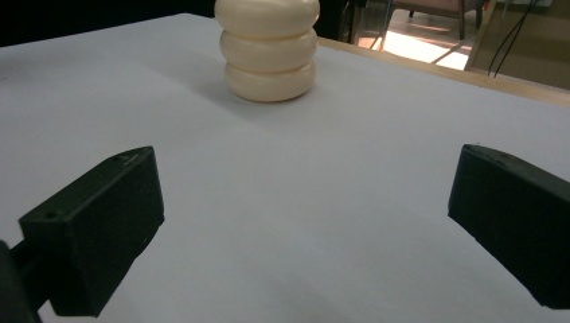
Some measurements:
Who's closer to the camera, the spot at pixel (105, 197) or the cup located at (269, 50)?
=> The spot at pixel (105, 197)
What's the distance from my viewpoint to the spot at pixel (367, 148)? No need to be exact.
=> 245 mm
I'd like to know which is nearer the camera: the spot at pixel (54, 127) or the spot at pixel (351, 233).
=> The spot at pixel (351, 233)
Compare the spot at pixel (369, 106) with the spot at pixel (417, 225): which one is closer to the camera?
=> The spot at pixel (417, 225)
